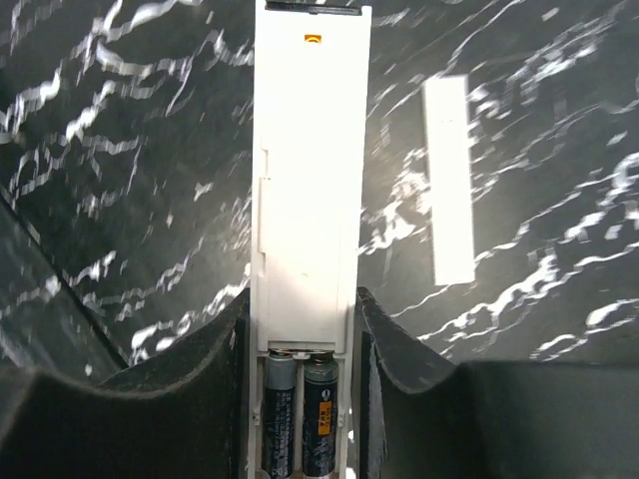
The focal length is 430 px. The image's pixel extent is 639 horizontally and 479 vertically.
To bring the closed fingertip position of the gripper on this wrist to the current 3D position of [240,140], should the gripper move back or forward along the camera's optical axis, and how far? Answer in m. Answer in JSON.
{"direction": "forward", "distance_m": 0.176}

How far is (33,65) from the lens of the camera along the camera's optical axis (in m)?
0.324

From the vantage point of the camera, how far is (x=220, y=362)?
90mm

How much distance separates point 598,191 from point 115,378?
0.350m

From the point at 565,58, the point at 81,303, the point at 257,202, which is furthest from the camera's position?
the point at 81,303

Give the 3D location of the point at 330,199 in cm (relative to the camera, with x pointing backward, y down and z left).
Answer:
(-11.5, -1.1, -0.3)

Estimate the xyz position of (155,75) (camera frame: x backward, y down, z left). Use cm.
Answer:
(-32.1, -12.1, 12.1)

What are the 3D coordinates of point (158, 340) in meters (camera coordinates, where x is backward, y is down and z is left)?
(-0.349, 0.082, 0.130)

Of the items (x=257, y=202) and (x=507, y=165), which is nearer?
(x=257, y=202)

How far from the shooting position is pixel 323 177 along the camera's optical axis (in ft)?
0.372

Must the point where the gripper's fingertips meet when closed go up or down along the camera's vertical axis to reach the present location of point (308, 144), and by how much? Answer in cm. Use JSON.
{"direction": "up", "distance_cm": 4.4}

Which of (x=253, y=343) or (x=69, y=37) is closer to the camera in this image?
(x=253, y=343)

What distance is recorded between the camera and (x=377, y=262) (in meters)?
0.333

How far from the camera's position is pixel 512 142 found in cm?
31.7

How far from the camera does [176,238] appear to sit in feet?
1.106

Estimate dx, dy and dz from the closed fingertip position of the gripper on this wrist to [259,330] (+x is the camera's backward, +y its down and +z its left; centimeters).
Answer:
(2.9, 0.6, 1.2)

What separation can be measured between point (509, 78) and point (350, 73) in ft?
0.823

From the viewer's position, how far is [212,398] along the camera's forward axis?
8.4cm

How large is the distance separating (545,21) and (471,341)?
24.2 cm

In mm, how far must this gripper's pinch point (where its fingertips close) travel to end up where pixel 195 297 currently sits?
217

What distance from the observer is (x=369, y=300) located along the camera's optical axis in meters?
0.126

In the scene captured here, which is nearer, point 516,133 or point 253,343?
point 253,343

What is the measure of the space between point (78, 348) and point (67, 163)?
14.9 cm

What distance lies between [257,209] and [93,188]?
27.3 cm

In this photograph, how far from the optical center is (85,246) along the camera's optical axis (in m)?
0.341

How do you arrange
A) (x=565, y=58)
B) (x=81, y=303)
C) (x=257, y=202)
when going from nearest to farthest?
(x=257, y=202) → (x=565, y=58) → (x=81, y=303)

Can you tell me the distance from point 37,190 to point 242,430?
311 mm
